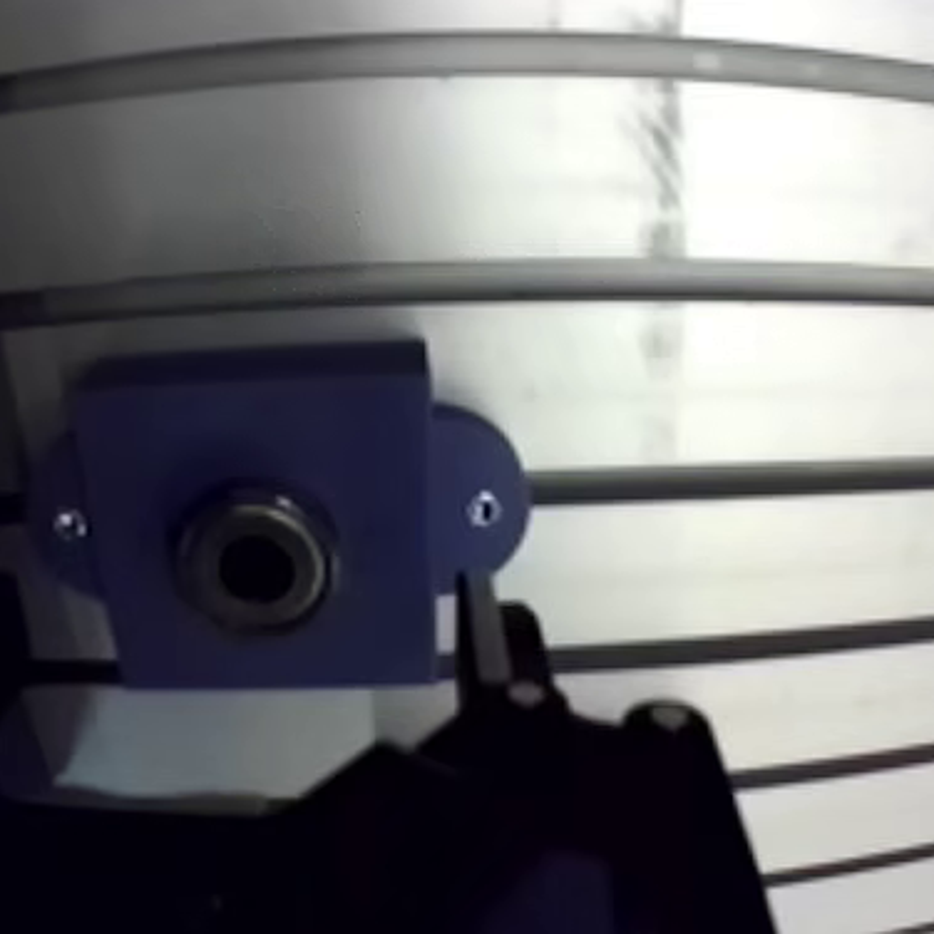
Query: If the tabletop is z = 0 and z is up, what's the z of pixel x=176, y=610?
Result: Around 26 mm
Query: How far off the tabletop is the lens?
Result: Around 202 mm
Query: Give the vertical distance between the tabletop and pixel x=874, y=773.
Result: Around 0 mm
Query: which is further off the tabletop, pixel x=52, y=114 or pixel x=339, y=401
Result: Pixel x=339, y=401
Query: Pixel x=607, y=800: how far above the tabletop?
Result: Around 123 mm
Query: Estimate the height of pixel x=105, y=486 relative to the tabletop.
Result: Around 25 mm
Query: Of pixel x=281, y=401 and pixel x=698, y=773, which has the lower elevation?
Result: Pixel x=281, y=401
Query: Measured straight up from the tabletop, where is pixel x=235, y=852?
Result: Around 136 mm
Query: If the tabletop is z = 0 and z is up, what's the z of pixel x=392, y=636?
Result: Around 25 mm
